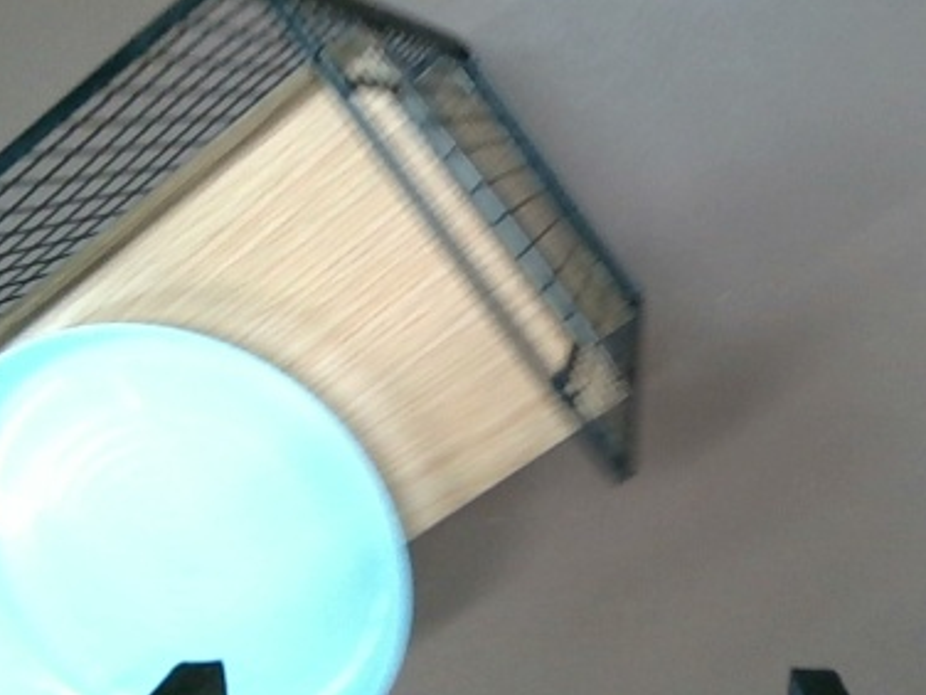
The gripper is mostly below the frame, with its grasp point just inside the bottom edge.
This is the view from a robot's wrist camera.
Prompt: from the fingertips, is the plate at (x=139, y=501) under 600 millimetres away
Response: Yes.

